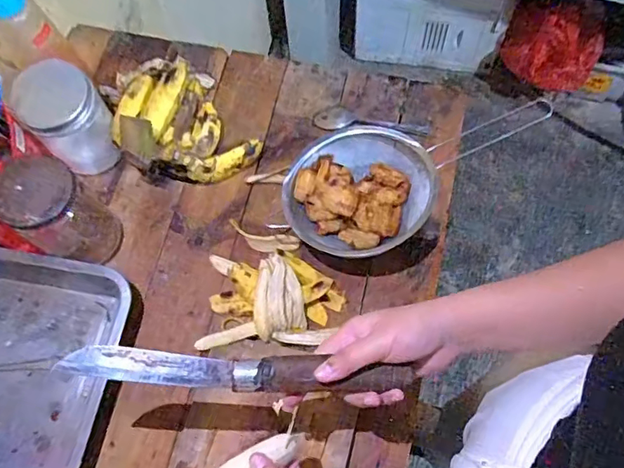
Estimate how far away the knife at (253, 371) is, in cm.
39.2
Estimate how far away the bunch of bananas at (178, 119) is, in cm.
63.2
